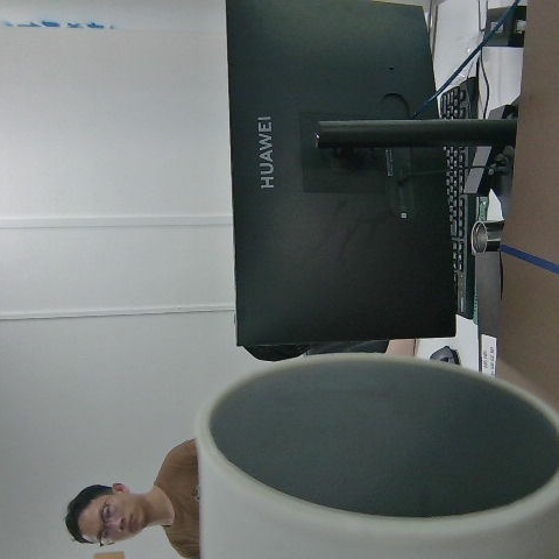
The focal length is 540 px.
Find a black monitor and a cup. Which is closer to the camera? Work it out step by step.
Black monitor: at (345, 247), depth ≈ 75.0 cm
Cup: at (355, 457), depth ≈ 16.9 cm
Comparison: 16.9 < 75.0
Closer to the camera: cup
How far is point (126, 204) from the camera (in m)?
2.39
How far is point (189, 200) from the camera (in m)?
2.45
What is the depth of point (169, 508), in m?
1.97
